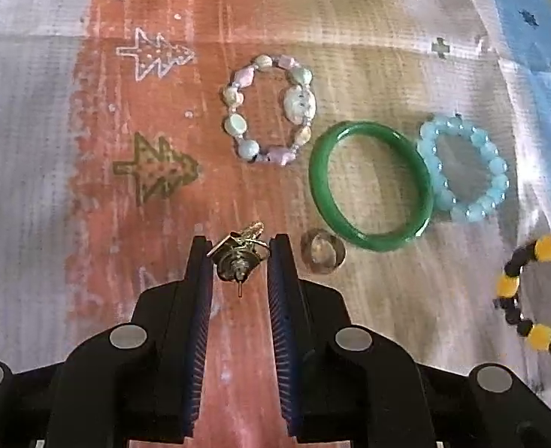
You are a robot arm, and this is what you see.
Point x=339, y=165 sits 25 centimetres from the camera.
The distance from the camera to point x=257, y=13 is 26 centimetres.
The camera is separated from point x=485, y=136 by 28 centimetres.
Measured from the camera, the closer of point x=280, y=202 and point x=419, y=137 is point x=280, y=202.
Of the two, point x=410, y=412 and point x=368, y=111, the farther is point x=368, y=111.
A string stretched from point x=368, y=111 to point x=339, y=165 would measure 5 centimetres.
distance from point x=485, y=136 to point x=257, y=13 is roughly 17 centimetres
